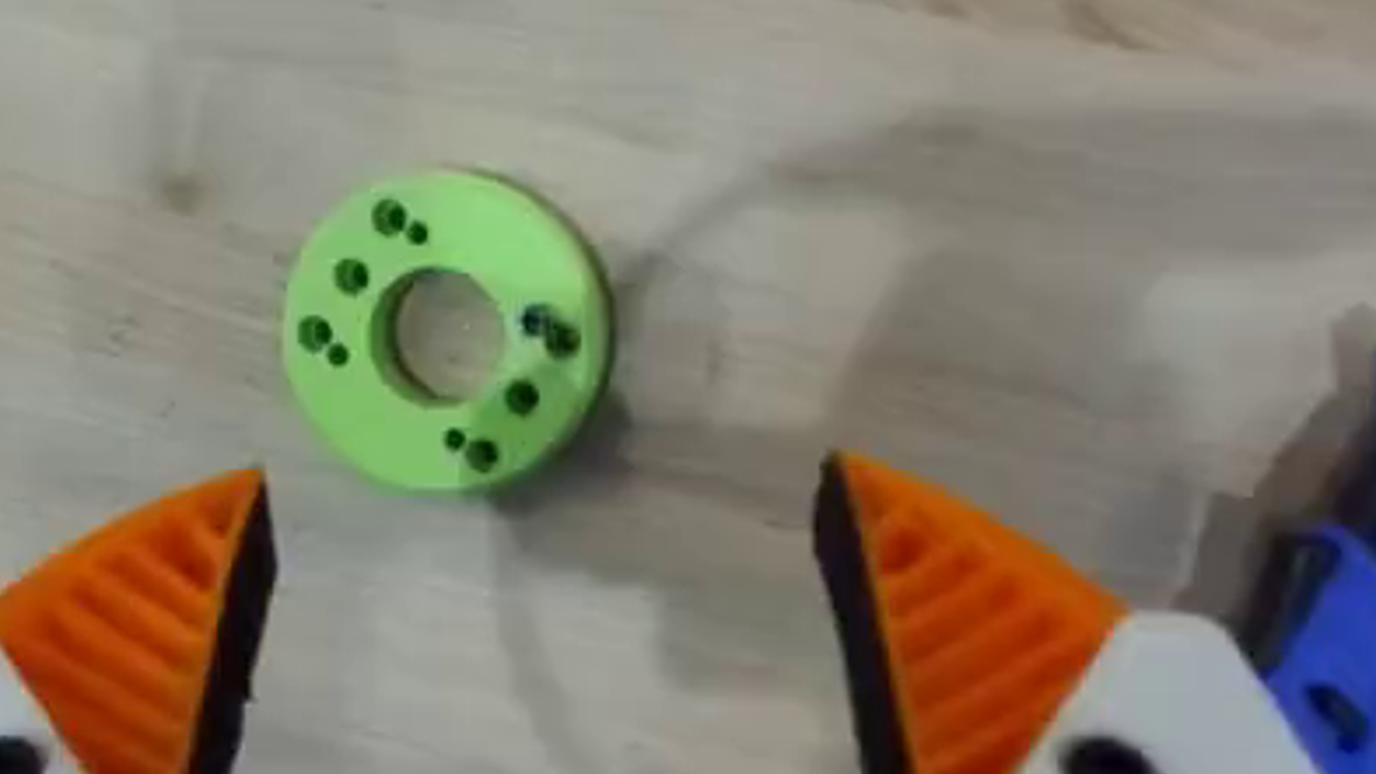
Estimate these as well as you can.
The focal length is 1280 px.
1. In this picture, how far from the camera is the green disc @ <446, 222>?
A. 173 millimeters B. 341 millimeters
B.
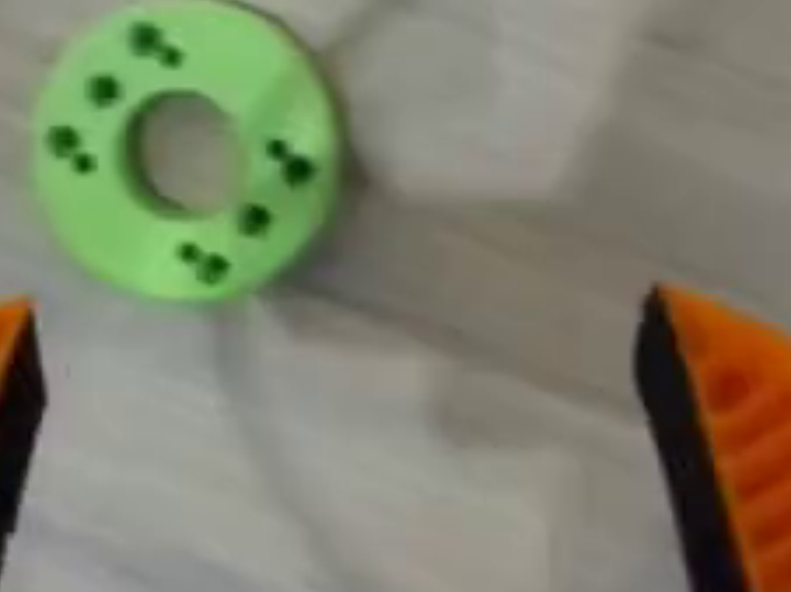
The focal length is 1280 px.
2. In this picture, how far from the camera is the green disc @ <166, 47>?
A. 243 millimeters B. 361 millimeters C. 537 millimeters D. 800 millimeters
B.
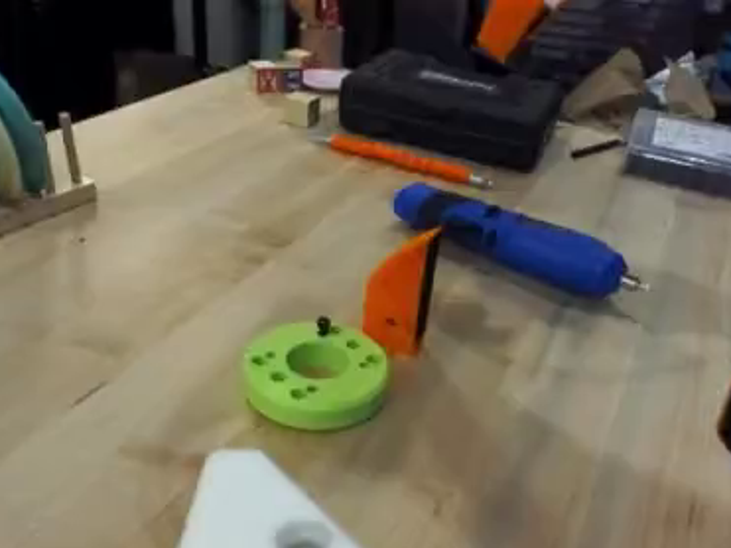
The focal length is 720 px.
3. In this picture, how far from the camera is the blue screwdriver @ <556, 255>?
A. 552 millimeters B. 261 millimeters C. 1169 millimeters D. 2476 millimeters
A.
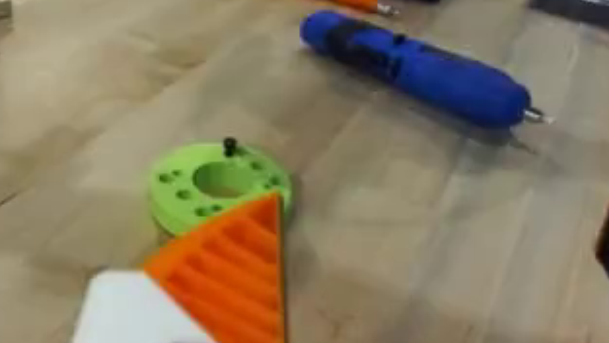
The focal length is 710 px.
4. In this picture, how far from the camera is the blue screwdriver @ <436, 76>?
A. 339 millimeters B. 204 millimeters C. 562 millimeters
C.
